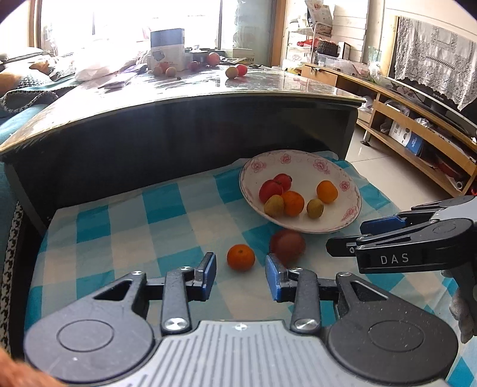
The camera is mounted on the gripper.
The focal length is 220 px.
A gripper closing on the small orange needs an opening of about 0.032m.
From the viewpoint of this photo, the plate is 0.289m away.
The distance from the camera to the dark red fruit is 0.235m.
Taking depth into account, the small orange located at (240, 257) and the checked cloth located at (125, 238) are 0.153m apart.
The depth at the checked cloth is 0.260m.
